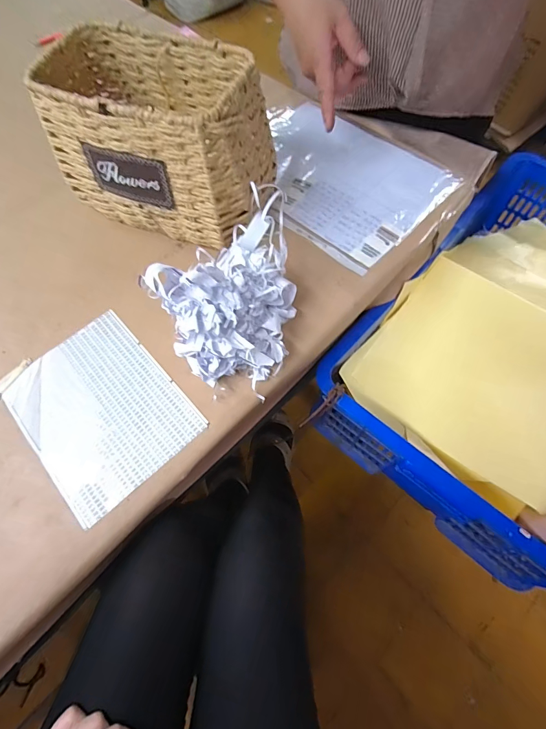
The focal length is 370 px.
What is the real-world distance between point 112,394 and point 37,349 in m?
0.119

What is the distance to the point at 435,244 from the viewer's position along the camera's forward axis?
52.1 cm

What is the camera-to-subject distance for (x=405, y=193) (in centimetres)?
51.3

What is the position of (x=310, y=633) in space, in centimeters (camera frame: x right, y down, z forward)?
(9.6, 69.4, 94.6)

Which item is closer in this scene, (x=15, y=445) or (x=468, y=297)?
(x=15, y=445)

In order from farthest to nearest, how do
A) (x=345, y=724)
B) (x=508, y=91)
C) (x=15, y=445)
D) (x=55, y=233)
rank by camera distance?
(x=508, y=91)
(x=345, y=724)
(x=55, y=233)
(x=15, y=445)

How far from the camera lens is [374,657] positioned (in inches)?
35.87

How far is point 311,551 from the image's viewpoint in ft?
3.355

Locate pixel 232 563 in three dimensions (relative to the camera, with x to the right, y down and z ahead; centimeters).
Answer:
(-4.5, 22.0, 40.5)

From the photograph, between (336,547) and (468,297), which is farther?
(336,547)

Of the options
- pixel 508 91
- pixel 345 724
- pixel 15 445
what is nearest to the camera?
pixel 15 445

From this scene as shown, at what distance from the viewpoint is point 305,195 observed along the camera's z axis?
1.729ft

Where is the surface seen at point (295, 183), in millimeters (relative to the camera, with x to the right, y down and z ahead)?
(33, -264, 535)

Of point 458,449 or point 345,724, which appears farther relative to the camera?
point 345,724

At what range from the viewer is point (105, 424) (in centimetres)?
40.3

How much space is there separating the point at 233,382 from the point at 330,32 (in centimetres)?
42.0

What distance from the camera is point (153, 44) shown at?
41.6 centimetres

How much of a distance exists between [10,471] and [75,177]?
0.354 metres

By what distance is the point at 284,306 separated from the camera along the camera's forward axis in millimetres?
422

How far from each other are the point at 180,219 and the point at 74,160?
0.139 meters

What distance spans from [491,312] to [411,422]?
21.4 cm

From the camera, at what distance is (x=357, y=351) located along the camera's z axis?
0.545 meters

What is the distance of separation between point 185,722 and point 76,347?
443 mm
